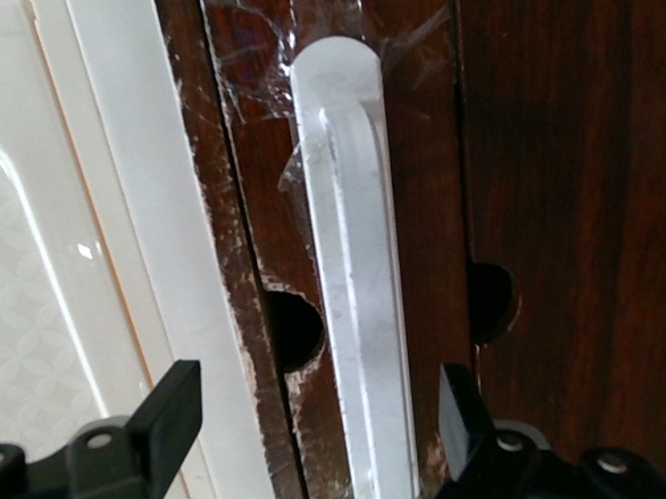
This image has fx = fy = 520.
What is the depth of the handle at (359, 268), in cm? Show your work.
Physical size ≈ 3.0 cm
Edge pixels: (318, 272), (397, 265)
Size in the image = √((397 − 318)² + (272 − 265)²) = 79 px
Depth = focal length × physical size ÷ size in the image = 520 × 3.0 ÷ 79 = 19.7 cm
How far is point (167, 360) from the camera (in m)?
0.214
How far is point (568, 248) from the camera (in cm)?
21.0
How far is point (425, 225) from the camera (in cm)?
19.5
